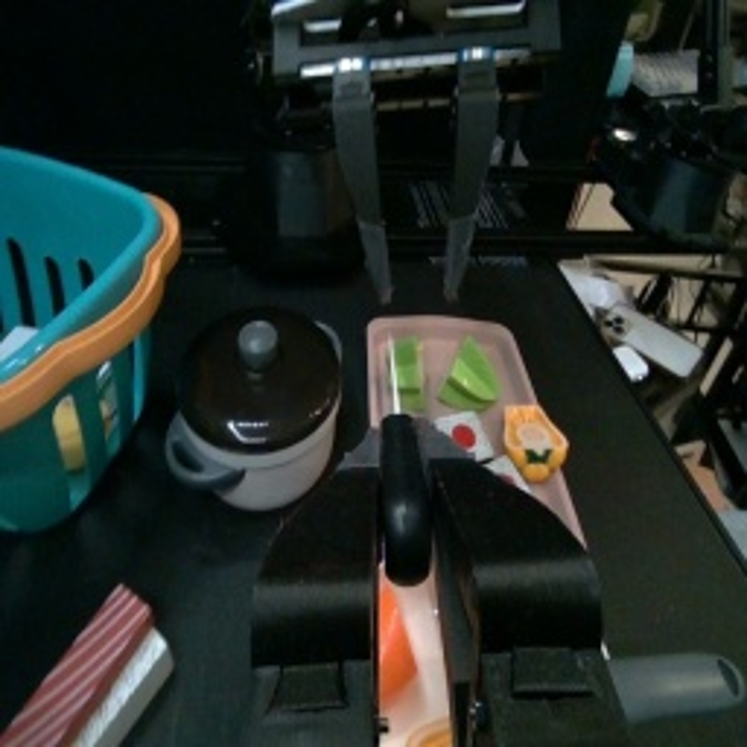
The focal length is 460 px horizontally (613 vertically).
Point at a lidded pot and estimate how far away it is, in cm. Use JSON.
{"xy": [261, 412], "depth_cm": 27.0}
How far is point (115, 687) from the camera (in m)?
0.222
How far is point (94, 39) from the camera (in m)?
0.532
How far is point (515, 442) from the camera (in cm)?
33.6
